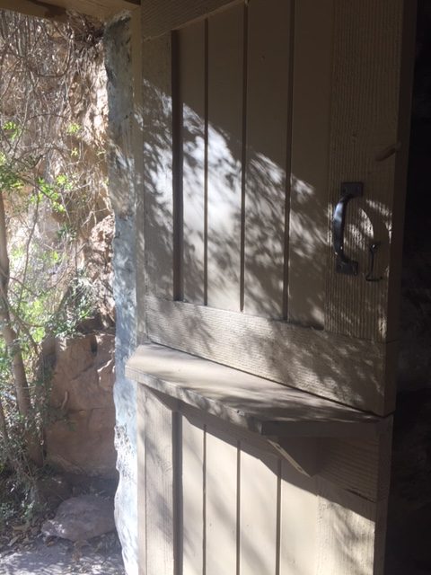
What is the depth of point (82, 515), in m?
2.98
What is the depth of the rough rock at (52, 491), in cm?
325.2
